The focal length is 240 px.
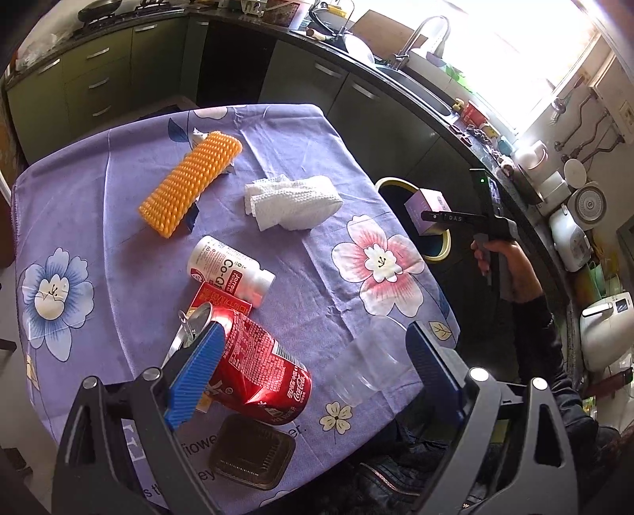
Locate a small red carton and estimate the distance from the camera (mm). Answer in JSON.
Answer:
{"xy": [217, 299], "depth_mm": 209}

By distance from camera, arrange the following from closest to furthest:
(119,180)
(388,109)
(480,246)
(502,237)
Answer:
(119,180)
(502,237)
(480,246)
(388,109)

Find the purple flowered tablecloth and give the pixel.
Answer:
(98, 222)

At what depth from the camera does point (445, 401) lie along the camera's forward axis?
0.230 ft

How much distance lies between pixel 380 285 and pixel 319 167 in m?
0.222

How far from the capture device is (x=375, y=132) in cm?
80.3

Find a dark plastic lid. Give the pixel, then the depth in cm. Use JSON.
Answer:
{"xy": [251, 452], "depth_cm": 17.9}

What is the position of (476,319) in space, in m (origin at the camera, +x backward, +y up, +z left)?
(-0.983, -0.295, -0.797)

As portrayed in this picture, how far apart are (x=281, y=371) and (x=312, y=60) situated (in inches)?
41.13

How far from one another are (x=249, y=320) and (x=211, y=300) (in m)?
0.050

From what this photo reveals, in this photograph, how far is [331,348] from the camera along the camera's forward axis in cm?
26.3

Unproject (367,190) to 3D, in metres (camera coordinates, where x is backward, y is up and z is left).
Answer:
(-0.413, 0.123, -0.093)

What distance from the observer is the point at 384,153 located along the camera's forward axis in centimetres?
83.9

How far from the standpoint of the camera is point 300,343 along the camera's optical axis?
25.4 cm

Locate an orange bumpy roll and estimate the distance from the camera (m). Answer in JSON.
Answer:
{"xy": [190, 182], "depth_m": 0.225}

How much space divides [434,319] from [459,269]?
0.719 m

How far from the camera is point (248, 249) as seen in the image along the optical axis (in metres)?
0.283

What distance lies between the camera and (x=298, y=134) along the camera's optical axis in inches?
16.60

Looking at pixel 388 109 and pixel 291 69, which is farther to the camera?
pixel 291 69

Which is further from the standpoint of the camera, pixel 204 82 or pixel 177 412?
pixel 204 82

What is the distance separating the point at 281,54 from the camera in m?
0.778

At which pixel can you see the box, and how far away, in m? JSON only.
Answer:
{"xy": [419, 206], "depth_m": 0.461}

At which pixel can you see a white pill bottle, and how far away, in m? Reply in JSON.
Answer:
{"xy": [229, 273], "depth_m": 0.217}
